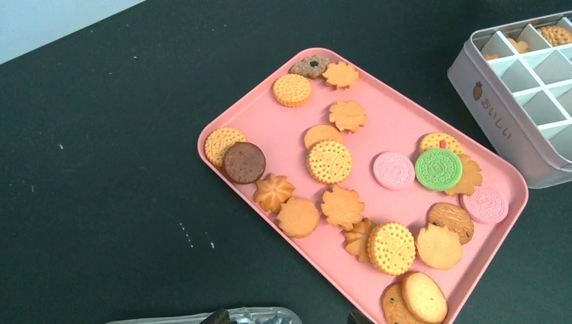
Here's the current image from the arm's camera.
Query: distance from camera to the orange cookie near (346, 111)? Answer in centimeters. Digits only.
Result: 33.8
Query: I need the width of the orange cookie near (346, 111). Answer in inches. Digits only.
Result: 1.6
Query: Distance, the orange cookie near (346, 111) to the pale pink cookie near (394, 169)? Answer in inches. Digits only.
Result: 3.3
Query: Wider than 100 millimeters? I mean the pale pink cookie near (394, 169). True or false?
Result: False.
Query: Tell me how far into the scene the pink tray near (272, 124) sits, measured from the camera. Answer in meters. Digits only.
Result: 0.348
